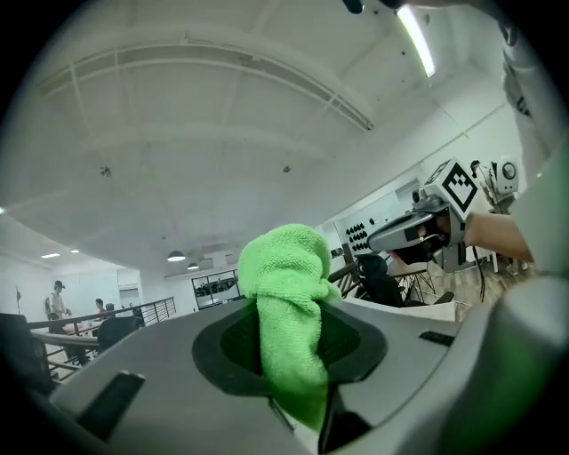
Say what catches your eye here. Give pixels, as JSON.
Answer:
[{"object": "cloth", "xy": [287, 311]}]

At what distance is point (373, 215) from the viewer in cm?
420.2

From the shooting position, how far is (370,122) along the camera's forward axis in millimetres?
2061

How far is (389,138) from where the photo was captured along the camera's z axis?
203.9 centimetres

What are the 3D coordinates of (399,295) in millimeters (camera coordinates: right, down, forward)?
(671, 404, 596)

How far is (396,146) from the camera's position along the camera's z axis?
78.11 inches

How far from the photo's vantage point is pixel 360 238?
187.00 inches

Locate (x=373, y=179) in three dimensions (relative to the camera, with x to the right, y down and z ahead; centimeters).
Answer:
(196.3, -104.7, 257.7)

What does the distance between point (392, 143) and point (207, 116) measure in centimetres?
345.0

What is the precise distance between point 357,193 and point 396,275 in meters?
2.169

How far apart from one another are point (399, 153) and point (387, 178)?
57.8 cm

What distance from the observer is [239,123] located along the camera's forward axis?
1.938 meters

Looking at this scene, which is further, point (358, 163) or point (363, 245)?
point (363, 245)

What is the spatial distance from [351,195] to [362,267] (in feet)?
8.622

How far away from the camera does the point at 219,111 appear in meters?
1.600

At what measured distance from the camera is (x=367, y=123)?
2.107 m
